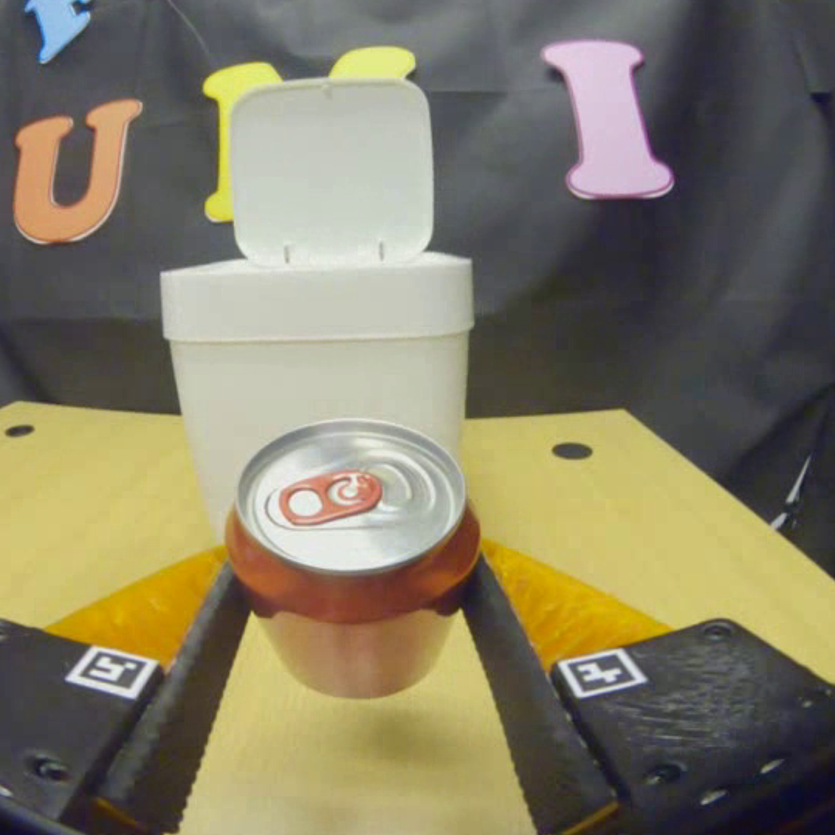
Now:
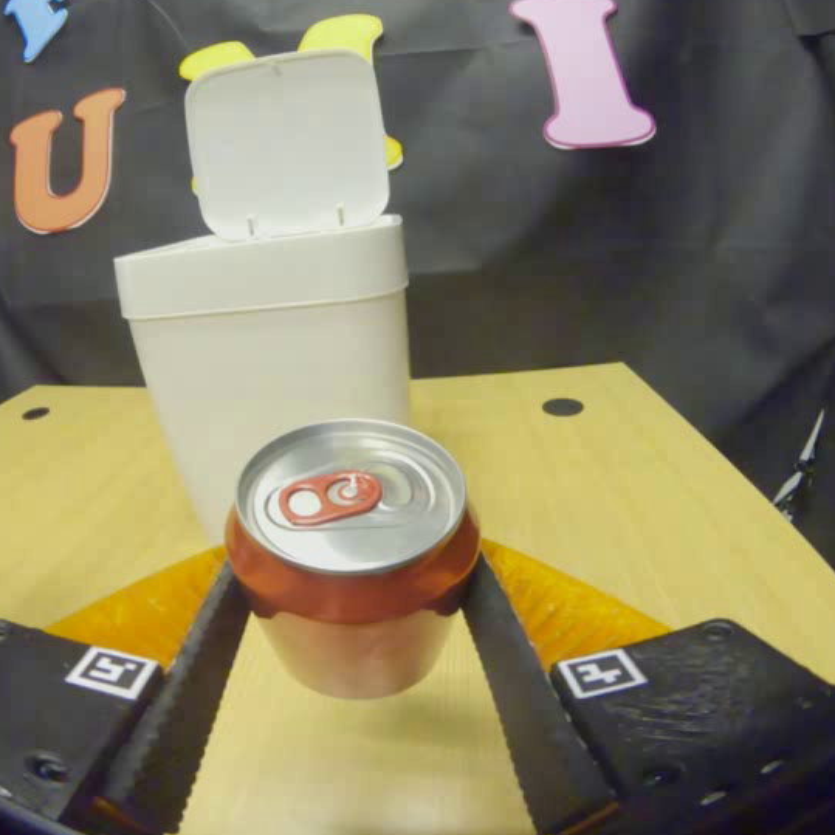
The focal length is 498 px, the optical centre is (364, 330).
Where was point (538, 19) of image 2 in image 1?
[568, 66]
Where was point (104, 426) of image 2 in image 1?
[95, 449]
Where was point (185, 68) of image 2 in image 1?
[209, 86]
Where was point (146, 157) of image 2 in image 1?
[157, 173]
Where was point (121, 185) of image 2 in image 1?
[129, 200]
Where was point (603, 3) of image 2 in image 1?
[631, 54]
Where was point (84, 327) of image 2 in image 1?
[77, 345]
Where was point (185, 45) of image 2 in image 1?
[211, 62]
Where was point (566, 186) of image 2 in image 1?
[583, 235]
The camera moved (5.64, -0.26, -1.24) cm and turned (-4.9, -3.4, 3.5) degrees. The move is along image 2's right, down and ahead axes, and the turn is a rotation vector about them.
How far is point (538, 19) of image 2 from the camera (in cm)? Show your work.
Match in image 1: (568, 66)
Lens distortion: too large to triangulate
Depth ≈ 55.7 cm
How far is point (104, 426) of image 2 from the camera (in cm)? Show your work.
Match in image 1: (95, 449)
Lens distortion: too large to triangulate
Depth ≈ 66.9 cm
